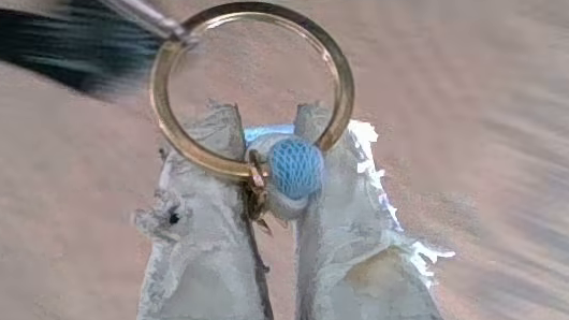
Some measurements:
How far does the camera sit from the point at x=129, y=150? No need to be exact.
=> 31 cm
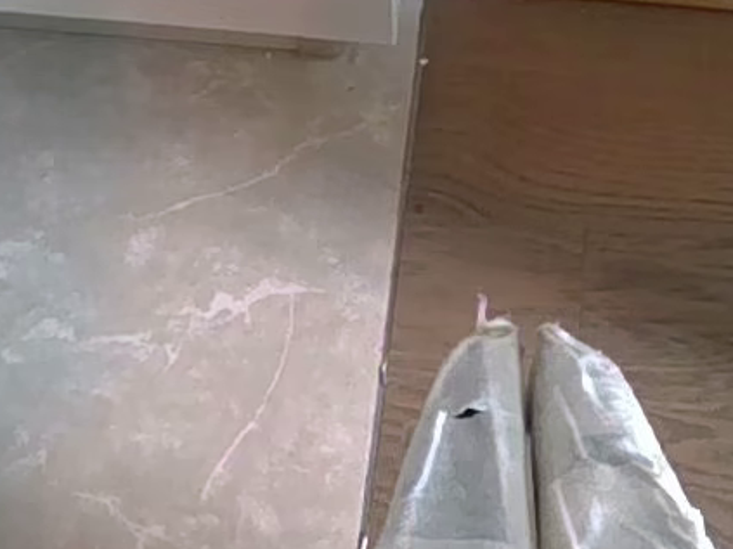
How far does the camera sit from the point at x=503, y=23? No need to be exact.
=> 87 cm
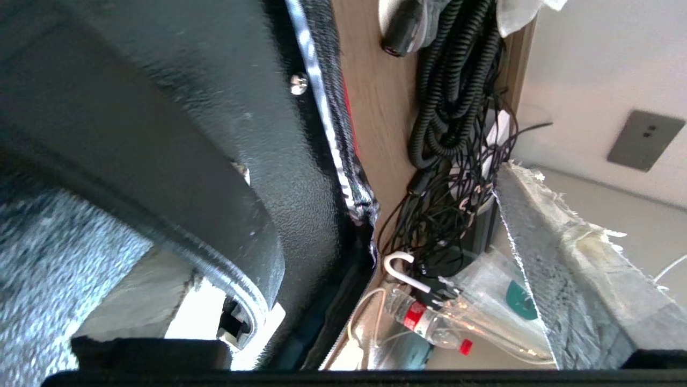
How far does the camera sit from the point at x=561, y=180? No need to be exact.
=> 100 cm
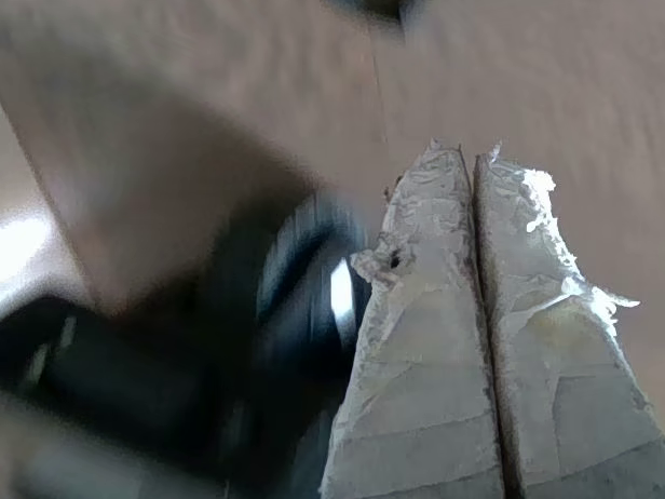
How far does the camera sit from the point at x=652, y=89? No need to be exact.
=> 35 cm
